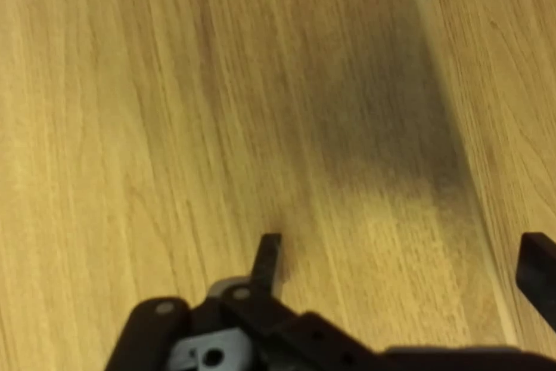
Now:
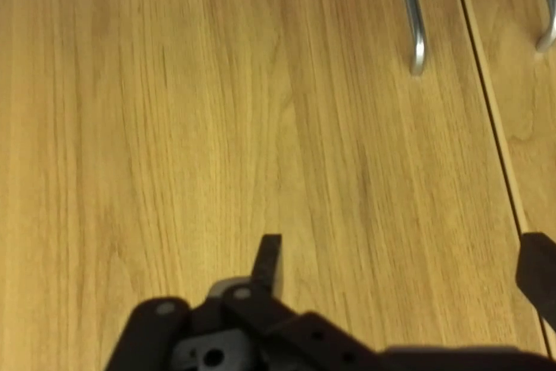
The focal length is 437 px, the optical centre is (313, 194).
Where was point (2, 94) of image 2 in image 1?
out of view
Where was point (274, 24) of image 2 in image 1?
out of view
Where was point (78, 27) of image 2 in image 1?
out of view
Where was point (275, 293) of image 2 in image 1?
on the gripper
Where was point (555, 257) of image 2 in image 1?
on the gripper
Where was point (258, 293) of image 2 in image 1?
on the gripper
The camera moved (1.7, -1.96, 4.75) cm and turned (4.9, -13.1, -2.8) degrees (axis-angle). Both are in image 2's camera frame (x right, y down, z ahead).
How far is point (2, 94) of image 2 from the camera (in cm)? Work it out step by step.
Match in image 1: out of view, so can't triangulate
Depth by eye ≈ 32.1 cm
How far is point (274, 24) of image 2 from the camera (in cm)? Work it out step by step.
Match in image 1: out of view, so can't triangulate
Depth by eye ≈ 30.4 cm
